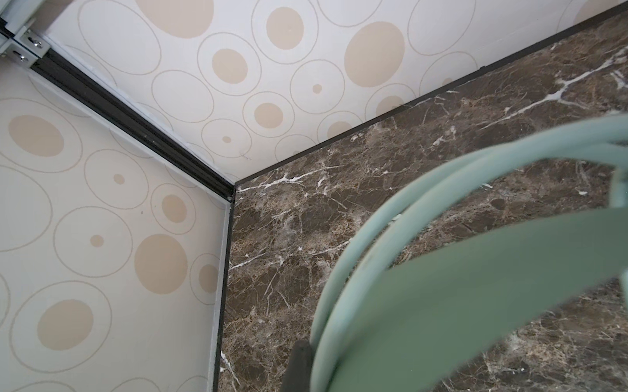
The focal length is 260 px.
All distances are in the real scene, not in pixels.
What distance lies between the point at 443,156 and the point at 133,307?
545 mm

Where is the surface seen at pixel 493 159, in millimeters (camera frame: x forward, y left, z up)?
(64, -44, 8)

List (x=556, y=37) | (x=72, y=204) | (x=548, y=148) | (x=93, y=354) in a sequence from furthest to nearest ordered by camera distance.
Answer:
1. (x=556, y=37)
2. (x=72, y=204)
3. (x=93, y=354)
4. (x=548, y=148)

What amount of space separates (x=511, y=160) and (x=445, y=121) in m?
0.436

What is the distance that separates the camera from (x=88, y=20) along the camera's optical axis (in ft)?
1.265

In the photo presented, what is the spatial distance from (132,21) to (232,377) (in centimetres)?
53.2

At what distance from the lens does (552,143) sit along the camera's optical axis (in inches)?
2.49

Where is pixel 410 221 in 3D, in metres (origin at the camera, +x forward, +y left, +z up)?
(0.064, -0.024, -0.006)

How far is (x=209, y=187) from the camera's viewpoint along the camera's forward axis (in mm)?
644

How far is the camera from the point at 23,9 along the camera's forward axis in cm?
34.0

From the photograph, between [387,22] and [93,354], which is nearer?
[93,354]

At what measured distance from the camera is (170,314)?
464 mm

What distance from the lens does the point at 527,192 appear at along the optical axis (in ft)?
1.115

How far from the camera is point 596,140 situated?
6.4 centimetres

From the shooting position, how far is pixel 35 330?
1.024 feet

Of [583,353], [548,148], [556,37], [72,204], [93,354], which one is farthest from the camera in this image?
[556,37]

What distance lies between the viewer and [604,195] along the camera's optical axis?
30.1 cm

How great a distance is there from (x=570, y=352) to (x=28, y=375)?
0.591 m

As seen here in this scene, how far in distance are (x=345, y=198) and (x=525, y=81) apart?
1.081 ft

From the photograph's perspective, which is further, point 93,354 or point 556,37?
point 556,37

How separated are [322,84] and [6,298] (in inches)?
20.36

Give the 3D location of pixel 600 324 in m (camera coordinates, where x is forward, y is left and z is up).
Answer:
(0.256, -0.290, -0.122)
